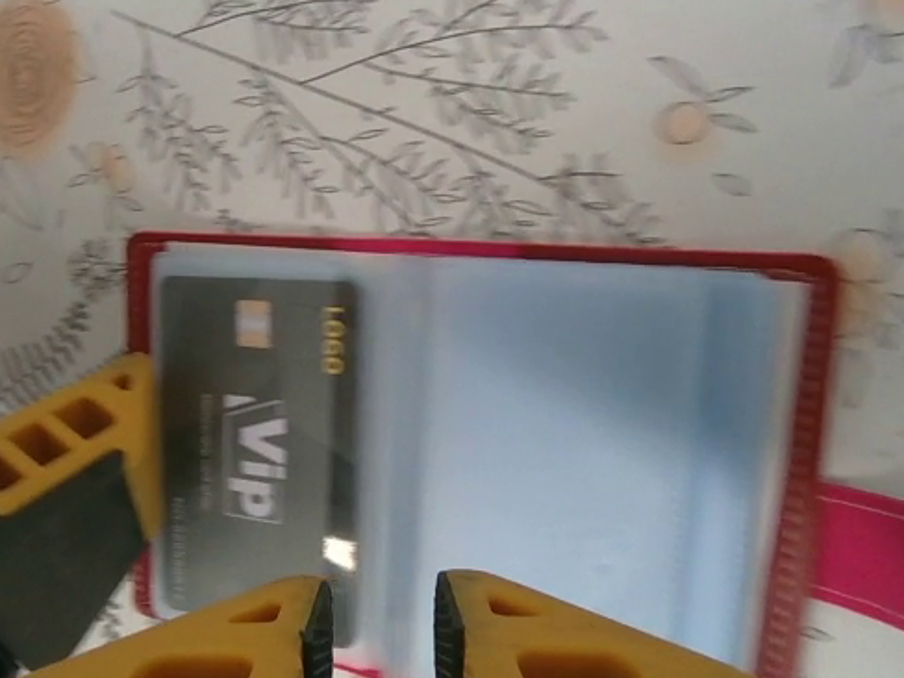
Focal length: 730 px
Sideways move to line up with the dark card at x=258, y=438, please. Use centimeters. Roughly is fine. That's 3 cm to the left.
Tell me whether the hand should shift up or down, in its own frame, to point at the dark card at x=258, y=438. You'd move down.
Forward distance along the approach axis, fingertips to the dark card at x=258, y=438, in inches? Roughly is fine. 3 in from the fingertips.
